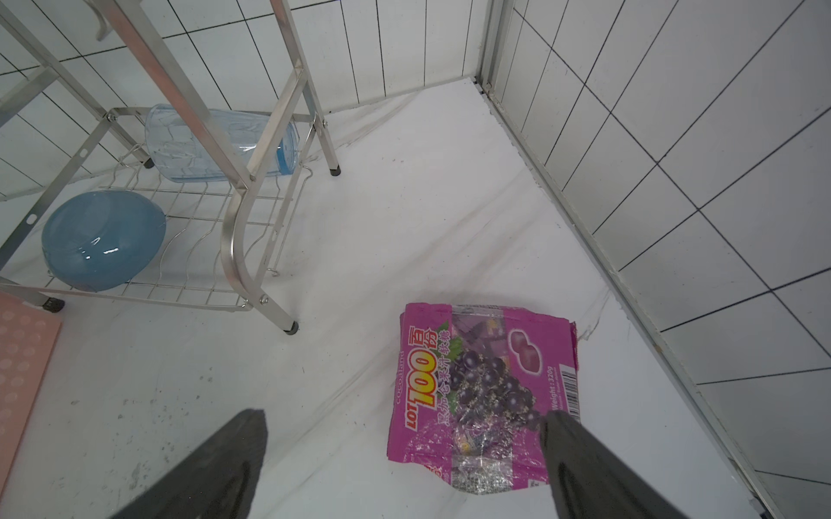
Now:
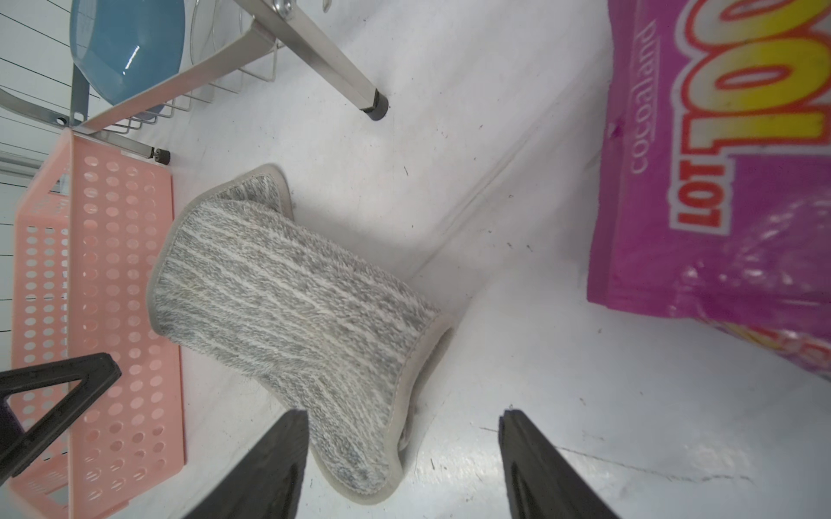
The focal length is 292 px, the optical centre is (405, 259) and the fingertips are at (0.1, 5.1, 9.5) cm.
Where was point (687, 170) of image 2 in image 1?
[408, 406]
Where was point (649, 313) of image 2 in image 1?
[399, 460]
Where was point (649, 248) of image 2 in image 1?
[400, 433]
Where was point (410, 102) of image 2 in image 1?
[311, 330]
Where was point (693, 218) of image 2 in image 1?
[410, 424]
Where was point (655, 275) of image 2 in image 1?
[400, 445]
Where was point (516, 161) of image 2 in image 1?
[362, 377]
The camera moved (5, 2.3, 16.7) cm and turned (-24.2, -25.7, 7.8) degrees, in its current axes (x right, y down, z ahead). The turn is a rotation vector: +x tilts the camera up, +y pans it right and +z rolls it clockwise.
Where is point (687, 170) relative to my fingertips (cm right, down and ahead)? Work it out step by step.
Same point in image 1: (408, 406)
Lens distortion: small
With the camera's turn undone = (408, 406) rotated by (24.2, 25.7, -7.8) degrees = (555, 268)
Parallax in x = 555 - 687 = -132 px
Pixels from centre = 555 - 405 = 150 px
Depth = (focal length × move right - pixels from centre × move ahead) / parallax = (292 × 5 - 150 × 16.7) / (-132) = (1460 - 2505) / (-132) = -1045 / (-132) = 7.9 cm
Right of the camera ≈ 7.7 cm
Down from the camera ≈ -2.2 cm
From the fingertips = (right, down, depth) - fingertips = (7.7, -2.2, 7.9) - (0.1, 5.1, 9.5) = (7.6, -7.3, -1.6) cm
Between the fingers? no
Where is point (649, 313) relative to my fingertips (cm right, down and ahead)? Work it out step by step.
Same point in image 1: (399, 460)
Lens distortion: small
With the camera's turn undone = (399, 460) rotated by (24.2, 25.7, -7.8) degrees = (547, 313)
Parallax in x = 547 - 649 = -102 px
Pixels from centre = 547 - 405 = 142 px
Depth = (focal length × move right - pixels from centre × move ahead) / parallax = (292 × 5 - 142 × 16.7) / (-102) = (1460 - 2371.4) / (-102) = -911.4 / (-102) = 8.9 cm
Right of the camera ≈ 7.5 cm
Down from the camera ≈ 1.5 cm
From the fingertips = (right, down, depth) - fingertips = (7.5, 1.5, 8.9) - (0.1, 5.1, 9.5) = (7.4, -3.6, -0.6) cm
Between the fingers? no
